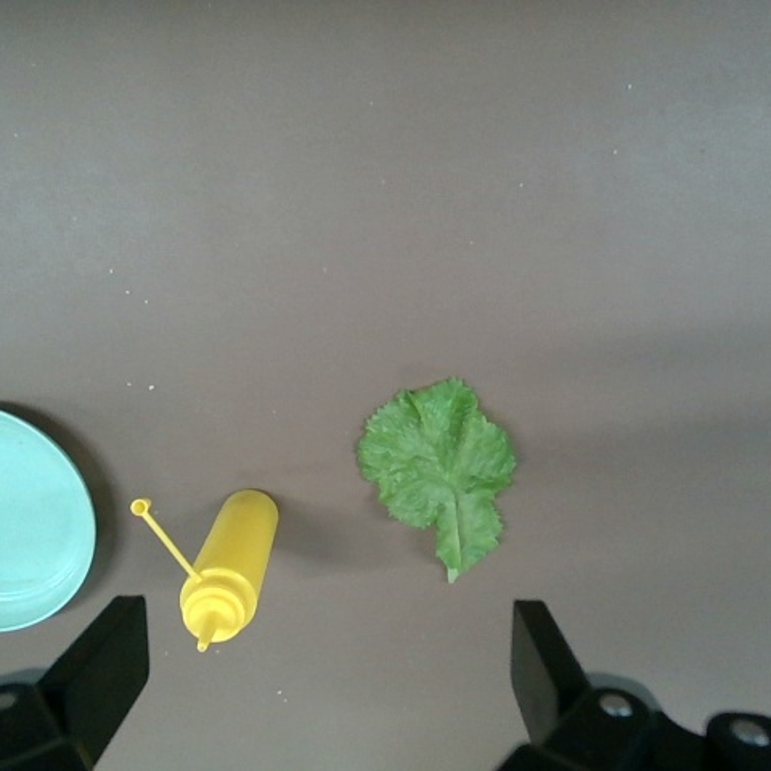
If this photo were printed on thin paper and viewed through the back against a light, would the green lettuce leaf at pixel (442, 456) appear to the right or left of the yellow squeeze bottle at pixel (228, 562)?
left

For the slowest grab of the yellow squeeze bottle at pixel (228, 562), should the gripper parked at the right or left edge of the picture be used?
right

